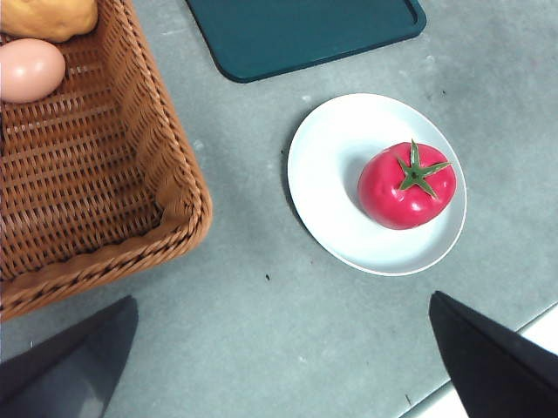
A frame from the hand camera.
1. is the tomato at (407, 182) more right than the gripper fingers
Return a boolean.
true
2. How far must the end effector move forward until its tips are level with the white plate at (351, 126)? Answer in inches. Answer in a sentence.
Looking down the gripper's axis, the fingertips are behind the white plate at (351, 126) by 12.1 in.
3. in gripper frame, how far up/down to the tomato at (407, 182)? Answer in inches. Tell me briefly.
Move the gripper 0.9 in down.
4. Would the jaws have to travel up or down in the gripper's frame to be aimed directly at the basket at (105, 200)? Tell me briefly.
It's down.
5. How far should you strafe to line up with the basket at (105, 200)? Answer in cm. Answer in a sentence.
Seen from the wrist camera, the basket at (105, 200) is offset from the fingertips by 14.8 cm left.
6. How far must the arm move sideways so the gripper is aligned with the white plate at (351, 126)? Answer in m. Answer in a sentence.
The side offset from the fingertips to the white plate at (351, 126) works out to 0.067 m right.
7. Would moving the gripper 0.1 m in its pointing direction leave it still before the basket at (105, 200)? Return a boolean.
true
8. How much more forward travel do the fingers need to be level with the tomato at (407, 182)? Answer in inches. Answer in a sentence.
For the fingertips to be even with the tomato at (407, 182), the arm must advance 8.4 in.
